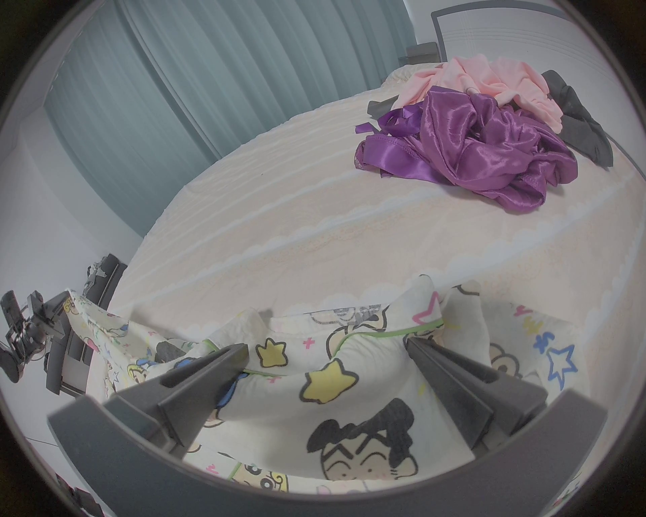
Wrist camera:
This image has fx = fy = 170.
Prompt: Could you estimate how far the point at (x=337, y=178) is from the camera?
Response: 20 cm.

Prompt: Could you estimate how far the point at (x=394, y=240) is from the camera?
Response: 12 cm.

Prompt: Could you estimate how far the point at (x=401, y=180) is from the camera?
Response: 15 cm.

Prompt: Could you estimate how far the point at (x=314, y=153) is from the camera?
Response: 28 cm.

